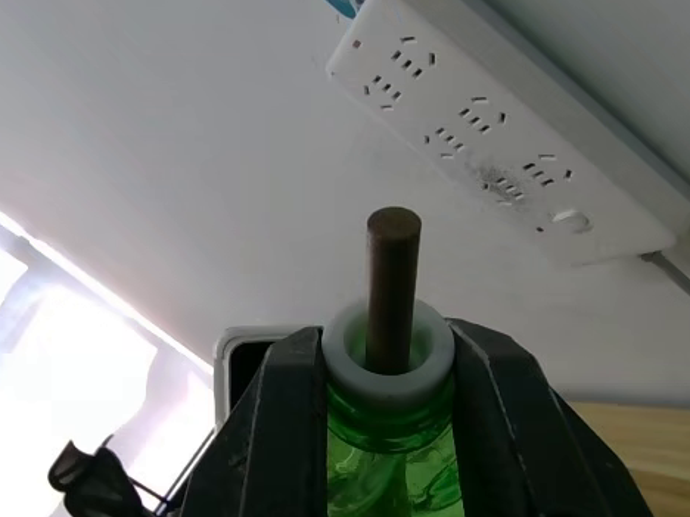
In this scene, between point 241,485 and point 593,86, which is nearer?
point 241,485

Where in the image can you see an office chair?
(99,477)

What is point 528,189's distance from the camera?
0.296 meters

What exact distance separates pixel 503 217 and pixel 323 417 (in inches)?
10.55

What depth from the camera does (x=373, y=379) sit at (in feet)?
0.278

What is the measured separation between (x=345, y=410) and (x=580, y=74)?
0.769ft

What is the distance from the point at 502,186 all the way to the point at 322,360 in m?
0.240

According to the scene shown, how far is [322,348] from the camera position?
0.089 metres

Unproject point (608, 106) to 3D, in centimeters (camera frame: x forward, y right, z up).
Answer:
(27.1, 12.3, 7.1)

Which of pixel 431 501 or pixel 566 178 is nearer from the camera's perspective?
pixel 431 501

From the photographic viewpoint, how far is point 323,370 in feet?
0.279

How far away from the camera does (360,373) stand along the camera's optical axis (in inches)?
3.35

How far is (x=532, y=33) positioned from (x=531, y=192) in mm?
77

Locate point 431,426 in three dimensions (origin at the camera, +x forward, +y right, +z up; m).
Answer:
(0.088, 0.013, -0.026)

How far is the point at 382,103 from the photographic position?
301 mm

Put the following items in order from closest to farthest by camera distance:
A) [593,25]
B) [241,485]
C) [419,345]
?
[241,485] < [419,345] < [593,25]

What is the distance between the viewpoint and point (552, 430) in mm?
68

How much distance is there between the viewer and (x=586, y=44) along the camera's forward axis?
0.829 feet
